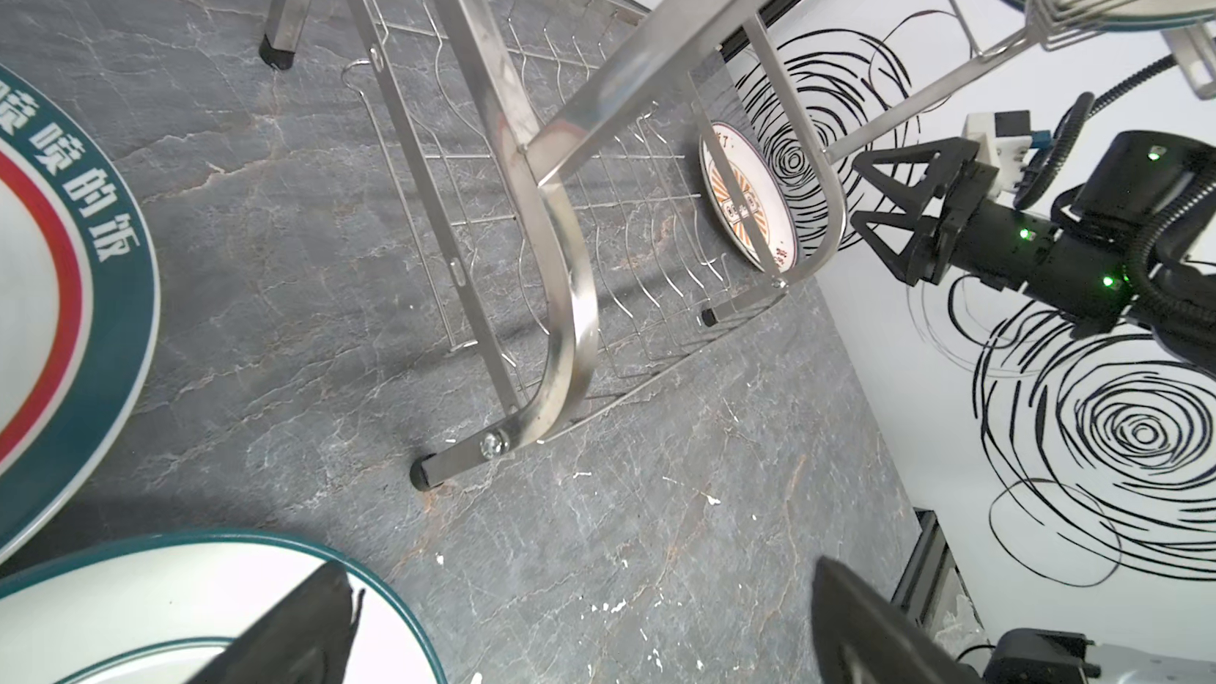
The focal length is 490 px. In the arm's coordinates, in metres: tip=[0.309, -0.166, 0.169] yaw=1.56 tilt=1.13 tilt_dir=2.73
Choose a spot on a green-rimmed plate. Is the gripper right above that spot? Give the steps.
Green-rimmed plate: pixel (20, 255)
Spot straight below the gripper: (324, 598)
Offset right in the picture ~ -0.127 m
Offset up in the picture ~ 0.099 m
Picture right, in the arm's axes = (cos(yaw), sin(yaw)) = (cos(1.56), sin(1.56)) = (0.011, 1.000)
Picture up, in the arm's axes = (-sin(yaw), cos(yaw)) = (-1.000, 0.011)
Move = offset right * picture right + offset up * picture up = -0.127 * (0.011, 1.000) + 0.099 * (-1.000, 0.011) = (-0.100, -0.126) m
Target = tip + move = (0.309, -0.166) + (-0.100, -0.126) = (0.209, -0.292) m
Distance to move = sqrt((-0.100)**2 + (-0.126)**2) = 0.161 m
Lined up (within 0.02 m)? 0.161 >= 0.02, so no
